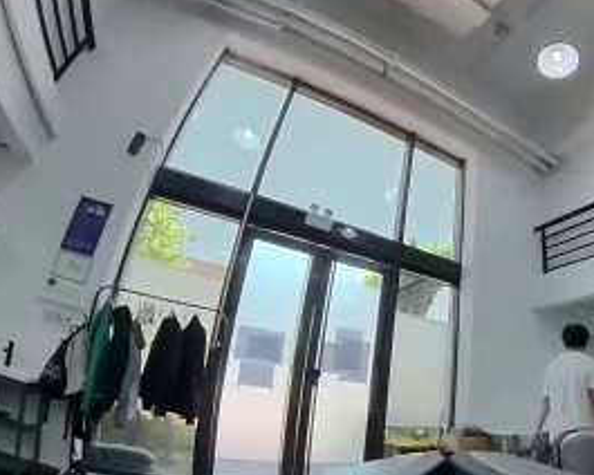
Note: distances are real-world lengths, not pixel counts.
[INFO] d(the spot at (279, 455), the spot at (314, 449)): 0.33 m
[INFO] distance camera to the spot at (173, 245): 3.24 m
[INFO] far object the spot at (279, 455) vs the spot at (391, 23): the spot at (391, 23)
